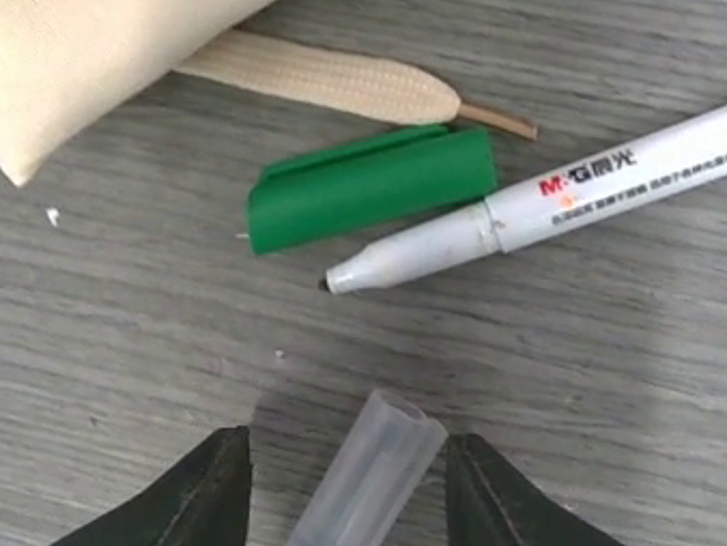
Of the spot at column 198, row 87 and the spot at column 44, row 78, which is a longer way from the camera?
The spot at column 198, row 87.
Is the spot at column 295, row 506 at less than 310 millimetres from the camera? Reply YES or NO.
YES.
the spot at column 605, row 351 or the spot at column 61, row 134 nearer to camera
The spot at column 61, row 134.
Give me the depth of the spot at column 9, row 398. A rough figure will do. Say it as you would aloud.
One hundred sixty millimetres.
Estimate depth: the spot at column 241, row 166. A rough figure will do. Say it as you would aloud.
One hundred fifty-one millimetres.
